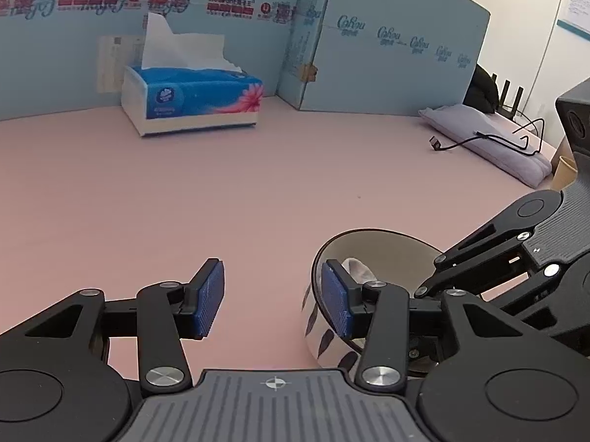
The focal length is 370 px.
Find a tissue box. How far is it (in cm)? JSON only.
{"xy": [163, 99], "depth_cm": 36.9}
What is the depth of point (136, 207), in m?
0.282
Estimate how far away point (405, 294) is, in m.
0.101
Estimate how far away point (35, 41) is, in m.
0.331
